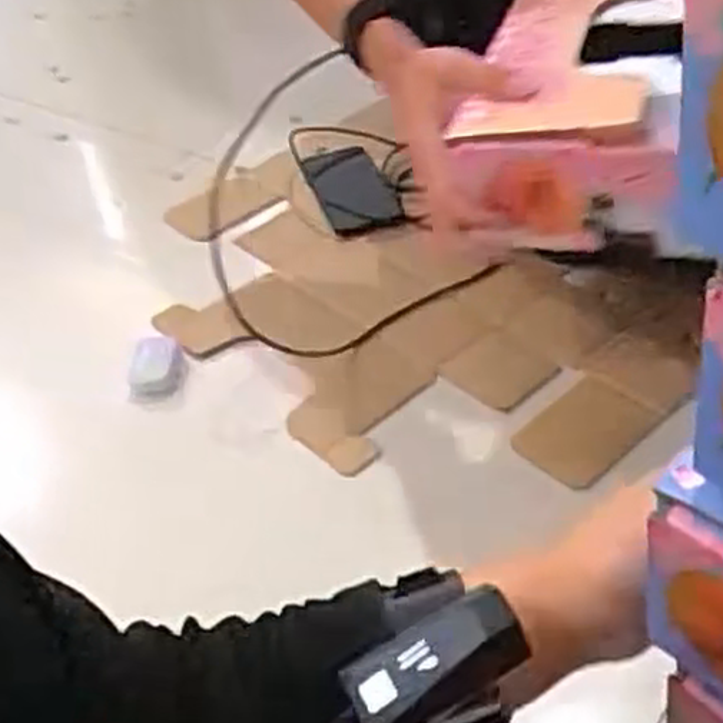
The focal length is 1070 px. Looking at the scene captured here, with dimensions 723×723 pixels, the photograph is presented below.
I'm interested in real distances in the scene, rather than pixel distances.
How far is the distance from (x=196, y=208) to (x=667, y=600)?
0.851 metres

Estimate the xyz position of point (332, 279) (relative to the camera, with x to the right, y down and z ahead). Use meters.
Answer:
(-0.029, -0.083, 1.082)

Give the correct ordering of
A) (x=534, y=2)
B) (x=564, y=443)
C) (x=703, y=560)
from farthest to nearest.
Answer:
1. (x=564, y=443)
2. (x=534, y=2)
3. (x=703, y=560)

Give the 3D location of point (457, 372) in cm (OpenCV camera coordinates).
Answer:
(8.7, 1.0, 96.5)

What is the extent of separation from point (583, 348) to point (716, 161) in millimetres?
713

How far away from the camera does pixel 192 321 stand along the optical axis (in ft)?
3.411

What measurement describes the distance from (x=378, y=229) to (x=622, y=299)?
27.1 cm

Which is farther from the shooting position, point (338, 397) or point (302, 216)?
point (302, 216)

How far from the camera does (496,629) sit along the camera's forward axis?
0.397 metres

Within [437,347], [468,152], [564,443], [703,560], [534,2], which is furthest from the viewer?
[437,347]

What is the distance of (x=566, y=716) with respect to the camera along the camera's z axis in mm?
700

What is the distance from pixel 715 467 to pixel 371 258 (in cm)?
76.1

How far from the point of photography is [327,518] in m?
0.929

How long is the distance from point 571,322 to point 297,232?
0.332 m

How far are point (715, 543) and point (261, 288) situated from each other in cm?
78.1

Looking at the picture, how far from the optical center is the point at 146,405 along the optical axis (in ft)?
3.252

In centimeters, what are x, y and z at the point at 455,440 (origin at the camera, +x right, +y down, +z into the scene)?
(8.1, 6.7, 91.1)

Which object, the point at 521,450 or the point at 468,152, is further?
the point at 521,450

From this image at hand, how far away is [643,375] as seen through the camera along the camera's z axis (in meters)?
0.925

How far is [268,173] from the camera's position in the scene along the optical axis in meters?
1.223

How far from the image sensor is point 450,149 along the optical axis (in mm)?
687

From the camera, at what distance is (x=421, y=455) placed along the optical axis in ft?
2.972
